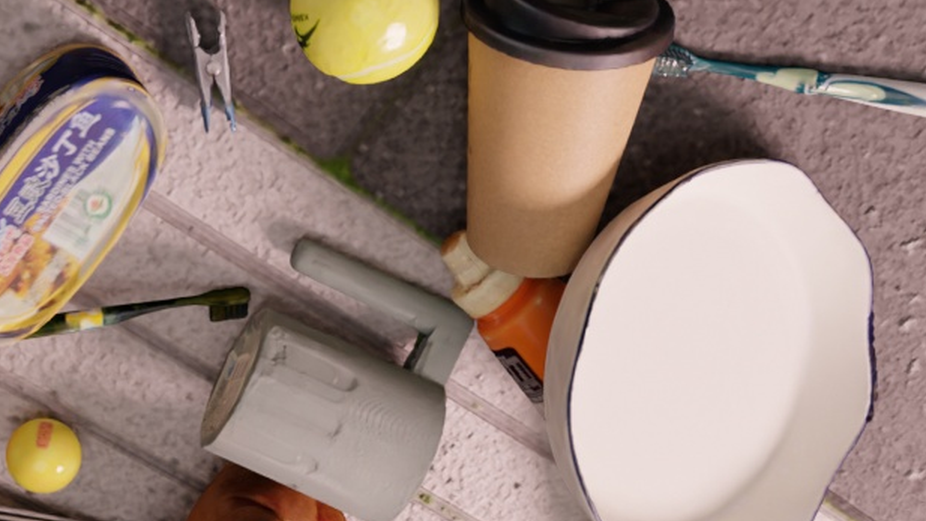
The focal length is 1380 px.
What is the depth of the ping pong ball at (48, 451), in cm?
74.1
